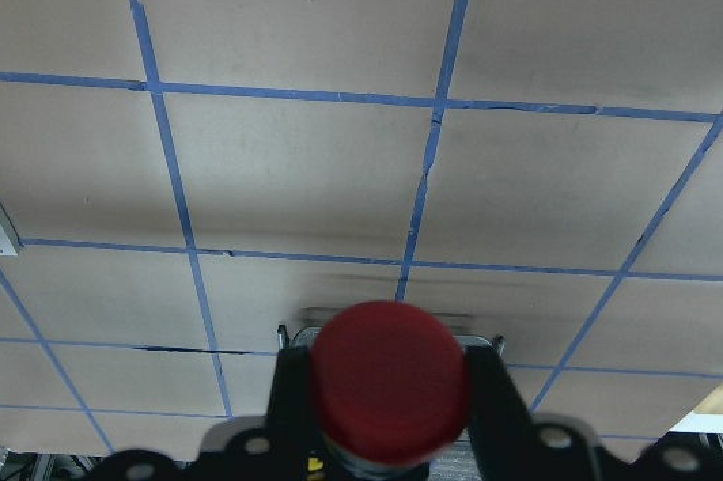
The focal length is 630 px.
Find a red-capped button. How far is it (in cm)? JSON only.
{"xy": [389, 366], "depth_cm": 13.9}
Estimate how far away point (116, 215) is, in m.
0.658
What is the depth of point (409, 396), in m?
0.135
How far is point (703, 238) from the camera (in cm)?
64.8
